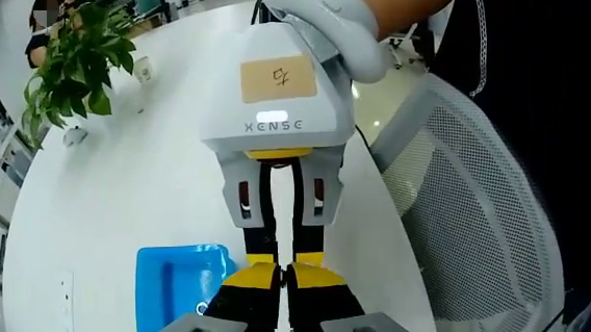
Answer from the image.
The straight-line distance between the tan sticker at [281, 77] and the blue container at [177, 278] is 0.283 m.
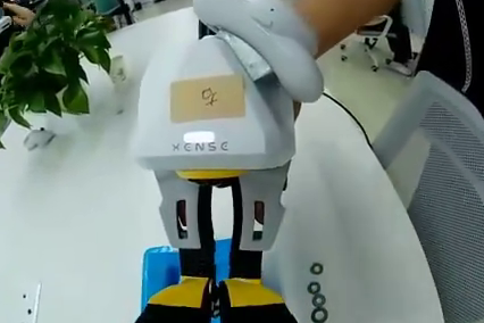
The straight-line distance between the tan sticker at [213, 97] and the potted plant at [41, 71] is 0.455 m.
